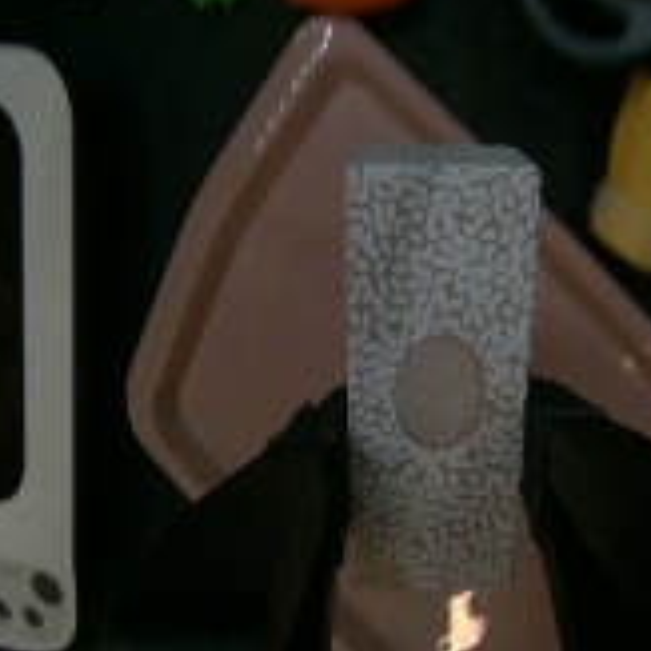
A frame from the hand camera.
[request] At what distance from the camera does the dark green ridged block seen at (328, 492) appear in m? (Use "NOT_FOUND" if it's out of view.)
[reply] NOT_FOUND
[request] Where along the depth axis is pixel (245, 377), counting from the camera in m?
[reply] It's roughly 0.259 m from the lens.
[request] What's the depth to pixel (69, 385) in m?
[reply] The depth is 0.248 m.
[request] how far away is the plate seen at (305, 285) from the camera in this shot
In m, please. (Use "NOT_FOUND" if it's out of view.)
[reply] Looks like 0.247 m.
